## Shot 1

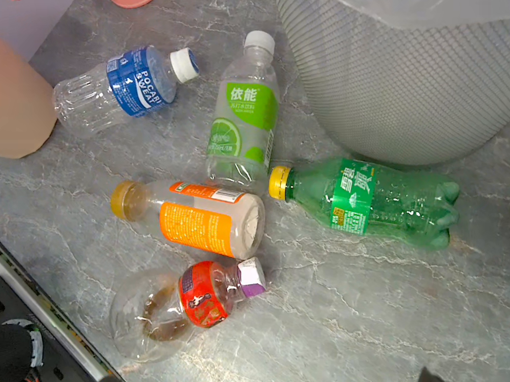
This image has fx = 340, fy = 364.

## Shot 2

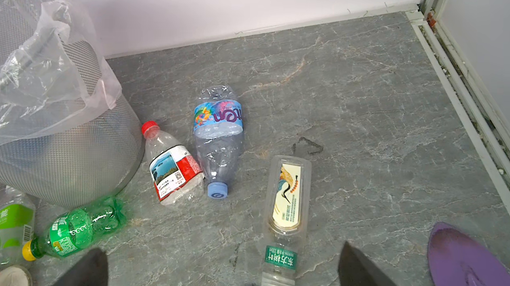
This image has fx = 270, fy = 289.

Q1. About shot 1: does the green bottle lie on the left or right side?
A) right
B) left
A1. A

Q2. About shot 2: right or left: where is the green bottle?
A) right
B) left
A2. B

